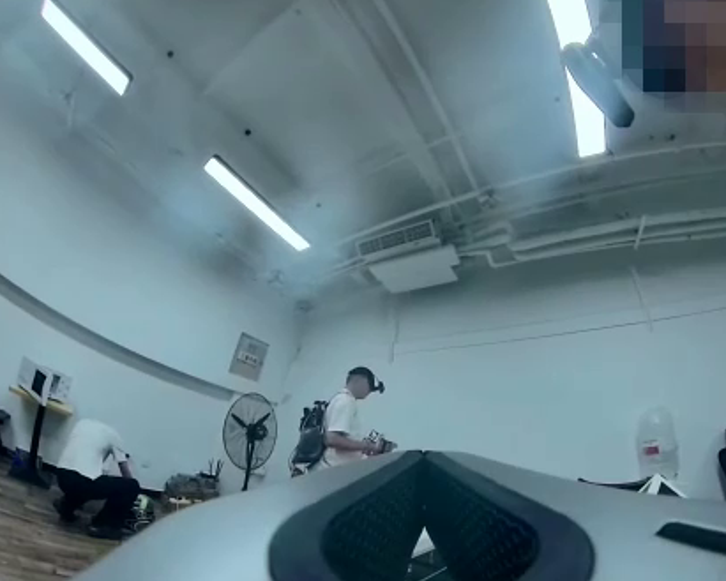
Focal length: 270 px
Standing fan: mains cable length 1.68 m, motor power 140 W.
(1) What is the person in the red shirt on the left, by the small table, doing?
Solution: Crouching, but the shirt is white
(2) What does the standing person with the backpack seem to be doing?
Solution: Handling a device while wearing head-mounted gear
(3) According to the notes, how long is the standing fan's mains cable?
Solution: The standing fan's mains cable is 1.68 m long.
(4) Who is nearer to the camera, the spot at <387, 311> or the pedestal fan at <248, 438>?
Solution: The pedestal fan at <248, 438>
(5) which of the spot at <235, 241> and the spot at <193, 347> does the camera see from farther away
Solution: The spot at <235, 241>
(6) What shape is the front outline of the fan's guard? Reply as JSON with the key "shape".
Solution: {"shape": "round"}
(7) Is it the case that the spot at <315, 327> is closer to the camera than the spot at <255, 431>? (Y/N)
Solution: N
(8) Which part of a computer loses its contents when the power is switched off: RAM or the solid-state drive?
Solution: RAM
